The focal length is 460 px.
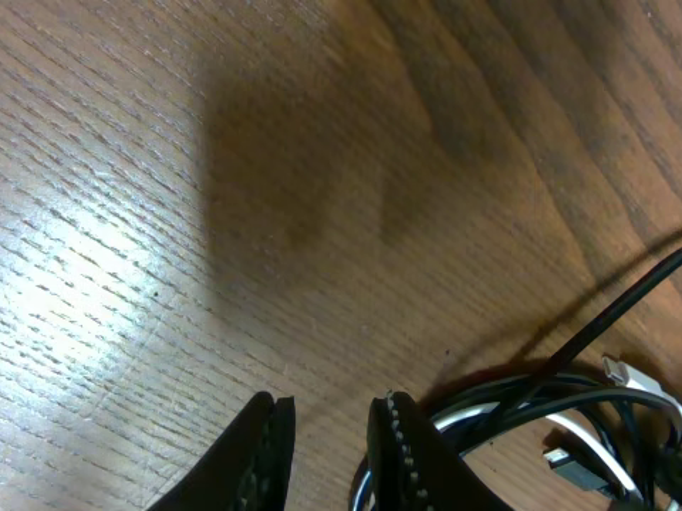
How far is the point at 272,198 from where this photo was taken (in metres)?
0.12

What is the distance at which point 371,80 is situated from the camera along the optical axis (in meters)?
0.12

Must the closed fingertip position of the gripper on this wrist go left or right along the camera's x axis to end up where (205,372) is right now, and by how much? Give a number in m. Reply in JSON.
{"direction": "left", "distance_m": 0.036}

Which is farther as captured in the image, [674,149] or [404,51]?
[674,149]

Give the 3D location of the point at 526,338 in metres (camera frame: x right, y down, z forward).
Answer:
(0.061, 0.027, 0.152)

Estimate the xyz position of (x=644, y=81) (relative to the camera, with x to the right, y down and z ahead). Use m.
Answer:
(0.087, -0.050, 0.132)

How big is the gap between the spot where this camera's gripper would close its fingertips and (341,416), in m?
0.06

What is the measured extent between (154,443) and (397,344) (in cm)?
7.9

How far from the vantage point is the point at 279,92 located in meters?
0.11

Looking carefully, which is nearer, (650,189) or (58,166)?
(58,166)

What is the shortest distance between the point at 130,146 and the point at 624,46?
0.439ft

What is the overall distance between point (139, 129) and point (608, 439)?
0.19 metres

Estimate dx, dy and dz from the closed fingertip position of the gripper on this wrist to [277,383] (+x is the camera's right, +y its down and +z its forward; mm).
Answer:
(-16, 5, 43)

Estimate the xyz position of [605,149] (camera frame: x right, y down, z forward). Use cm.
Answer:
(7.8, -3.1, 13.7)

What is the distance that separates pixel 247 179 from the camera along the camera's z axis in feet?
0.39

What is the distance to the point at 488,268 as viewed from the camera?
14.1 cm

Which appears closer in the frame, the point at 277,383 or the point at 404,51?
the point at 404,51

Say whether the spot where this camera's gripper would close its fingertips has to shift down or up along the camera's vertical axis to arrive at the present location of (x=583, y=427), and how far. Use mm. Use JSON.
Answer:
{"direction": "down", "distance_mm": 28}

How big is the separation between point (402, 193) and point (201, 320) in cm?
6.6

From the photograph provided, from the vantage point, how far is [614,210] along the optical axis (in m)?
0.14

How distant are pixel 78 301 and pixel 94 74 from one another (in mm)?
57

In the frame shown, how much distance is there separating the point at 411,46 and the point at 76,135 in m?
0.08

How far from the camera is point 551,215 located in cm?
14.0

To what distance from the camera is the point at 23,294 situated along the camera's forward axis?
11.5 centimetres

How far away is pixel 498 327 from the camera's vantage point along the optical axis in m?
0.15
